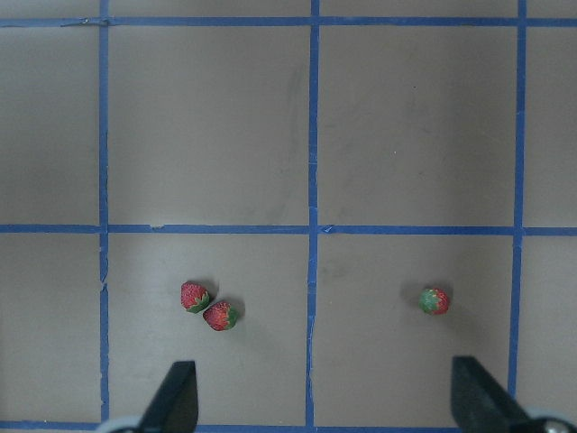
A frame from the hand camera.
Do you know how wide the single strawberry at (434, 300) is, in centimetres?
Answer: 3.3 cm.
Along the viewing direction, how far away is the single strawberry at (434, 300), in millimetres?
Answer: 461 mm.
